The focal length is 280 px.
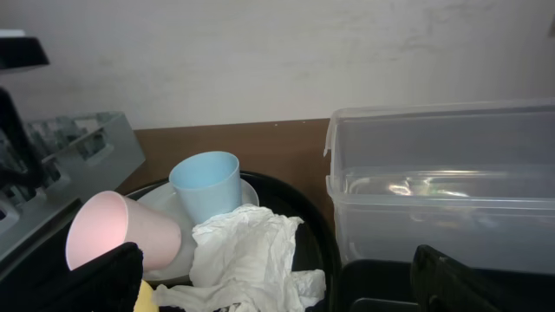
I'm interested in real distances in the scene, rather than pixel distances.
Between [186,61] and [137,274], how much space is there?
58.6cm

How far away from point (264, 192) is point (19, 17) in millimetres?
697

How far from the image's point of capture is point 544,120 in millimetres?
322

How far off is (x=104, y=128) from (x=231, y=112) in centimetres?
26.3

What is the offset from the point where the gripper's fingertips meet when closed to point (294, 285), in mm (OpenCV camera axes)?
(17, 77, 145)

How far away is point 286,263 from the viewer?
0.806 feet

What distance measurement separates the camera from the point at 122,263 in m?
0.084

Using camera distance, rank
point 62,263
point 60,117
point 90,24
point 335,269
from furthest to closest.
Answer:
1. point 90,24
2. point 60,117
3. point 62,263
4. point 335,269

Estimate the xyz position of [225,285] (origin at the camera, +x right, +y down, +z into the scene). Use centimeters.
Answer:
(-3.9, 10.3, 22.1)

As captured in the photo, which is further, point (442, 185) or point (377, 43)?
point (377, 43)

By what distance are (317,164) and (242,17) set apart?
0.323 m

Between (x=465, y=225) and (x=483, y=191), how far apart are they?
0.180 metres

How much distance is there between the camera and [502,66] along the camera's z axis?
50.7 centimetres

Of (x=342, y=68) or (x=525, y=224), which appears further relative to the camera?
(x=342, y=68)

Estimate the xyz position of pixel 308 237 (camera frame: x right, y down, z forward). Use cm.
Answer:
(3.8, 9.4, 32.0)

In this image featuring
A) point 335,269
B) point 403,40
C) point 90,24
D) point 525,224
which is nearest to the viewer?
point 525,224

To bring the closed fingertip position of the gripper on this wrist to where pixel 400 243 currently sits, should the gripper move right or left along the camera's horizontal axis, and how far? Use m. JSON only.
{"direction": "right", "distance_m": 0.104}

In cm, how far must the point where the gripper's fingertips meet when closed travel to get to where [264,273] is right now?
14.4

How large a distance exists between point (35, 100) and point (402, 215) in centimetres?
90.8

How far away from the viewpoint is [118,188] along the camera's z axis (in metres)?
0.481

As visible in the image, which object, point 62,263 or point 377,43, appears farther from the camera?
point 377,43

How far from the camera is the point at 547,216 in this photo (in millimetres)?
189

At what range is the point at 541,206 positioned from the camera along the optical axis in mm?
188

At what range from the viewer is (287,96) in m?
0.608

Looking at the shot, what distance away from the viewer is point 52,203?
0.375 meters

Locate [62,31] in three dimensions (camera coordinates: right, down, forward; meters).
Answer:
(-0.476, -0.276, 0.622)

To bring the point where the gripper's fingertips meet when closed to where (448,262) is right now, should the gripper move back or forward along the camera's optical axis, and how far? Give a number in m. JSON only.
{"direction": "back", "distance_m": 0.018}
